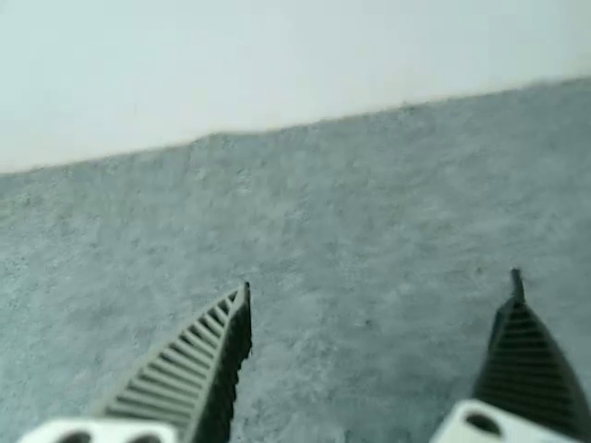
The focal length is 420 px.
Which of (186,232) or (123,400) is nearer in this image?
(123,400)

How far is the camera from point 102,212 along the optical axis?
1.208 ft

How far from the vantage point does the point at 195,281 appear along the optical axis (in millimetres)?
294

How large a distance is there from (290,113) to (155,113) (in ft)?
0.42

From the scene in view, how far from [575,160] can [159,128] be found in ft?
1.19

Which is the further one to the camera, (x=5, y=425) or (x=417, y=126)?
(x=417, y=126)

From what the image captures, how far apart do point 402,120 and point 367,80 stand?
0.05 m

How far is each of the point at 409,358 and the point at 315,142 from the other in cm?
21.8

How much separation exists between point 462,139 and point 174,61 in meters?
0.26

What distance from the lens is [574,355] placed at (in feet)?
0.72

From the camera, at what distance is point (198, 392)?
8.3 cm

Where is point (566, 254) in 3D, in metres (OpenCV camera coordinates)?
(0.170, 0.020, 0.261)

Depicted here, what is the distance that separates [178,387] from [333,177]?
0.28m

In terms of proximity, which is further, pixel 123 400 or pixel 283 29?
pixel 283 29

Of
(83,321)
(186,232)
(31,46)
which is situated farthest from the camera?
(31,46)

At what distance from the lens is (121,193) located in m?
0.38

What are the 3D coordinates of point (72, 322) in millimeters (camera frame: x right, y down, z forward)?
(-152, 69, 289)

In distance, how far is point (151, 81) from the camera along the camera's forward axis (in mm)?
380

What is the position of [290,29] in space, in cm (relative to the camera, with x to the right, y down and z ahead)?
(-0.3, -16.1, 34.8)

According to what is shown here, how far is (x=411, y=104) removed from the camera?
39.9 centimetres

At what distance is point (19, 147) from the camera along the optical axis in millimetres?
425

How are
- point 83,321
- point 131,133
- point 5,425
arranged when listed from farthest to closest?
point 131,133 > point 83,321 > point 5,425

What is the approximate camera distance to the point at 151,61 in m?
0.37
